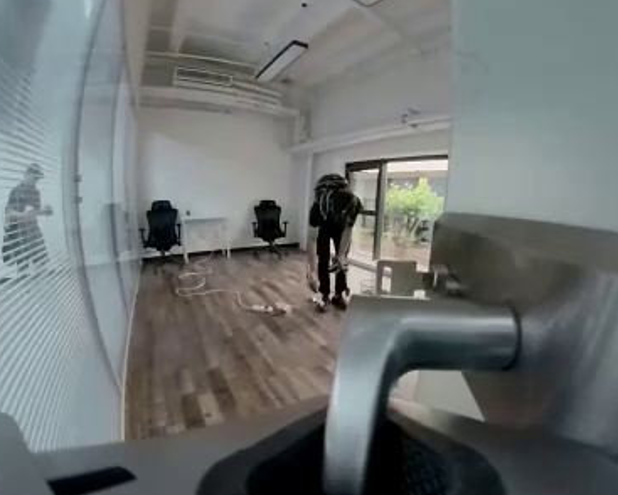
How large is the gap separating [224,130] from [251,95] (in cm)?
81.6

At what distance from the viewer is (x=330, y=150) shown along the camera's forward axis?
4.699m

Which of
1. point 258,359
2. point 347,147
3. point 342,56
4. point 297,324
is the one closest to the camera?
point 258,359

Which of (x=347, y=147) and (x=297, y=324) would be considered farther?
(x=347, y=147)

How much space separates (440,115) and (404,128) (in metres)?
0.591

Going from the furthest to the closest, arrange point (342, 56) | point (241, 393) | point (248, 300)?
point (342, 56) → point (248, 300) → point (241, 393)

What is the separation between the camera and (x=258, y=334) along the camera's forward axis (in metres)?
2.054

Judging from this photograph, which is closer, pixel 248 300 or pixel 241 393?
pixel 241 393

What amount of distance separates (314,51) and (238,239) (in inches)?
138.58

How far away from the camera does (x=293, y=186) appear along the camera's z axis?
5386mm

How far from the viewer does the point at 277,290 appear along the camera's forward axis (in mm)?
3087

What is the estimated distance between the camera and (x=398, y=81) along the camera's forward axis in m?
3.059

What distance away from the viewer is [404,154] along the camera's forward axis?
3.426 m

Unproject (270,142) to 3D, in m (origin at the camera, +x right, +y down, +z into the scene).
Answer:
(-0.813, -2.120, 5.046)

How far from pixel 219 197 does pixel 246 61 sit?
2448 mm

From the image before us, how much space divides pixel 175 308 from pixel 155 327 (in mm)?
403

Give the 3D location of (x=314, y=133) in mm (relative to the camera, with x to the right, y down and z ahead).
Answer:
(55, -2248, 4875)

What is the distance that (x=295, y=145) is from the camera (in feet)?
16.353

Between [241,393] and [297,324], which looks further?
[297,324]

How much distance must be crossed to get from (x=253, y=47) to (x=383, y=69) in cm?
203.0

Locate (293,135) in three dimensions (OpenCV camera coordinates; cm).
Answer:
(-35.0, -229.1, 508.3)

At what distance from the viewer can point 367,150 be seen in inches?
158.15

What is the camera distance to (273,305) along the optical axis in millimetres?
2631
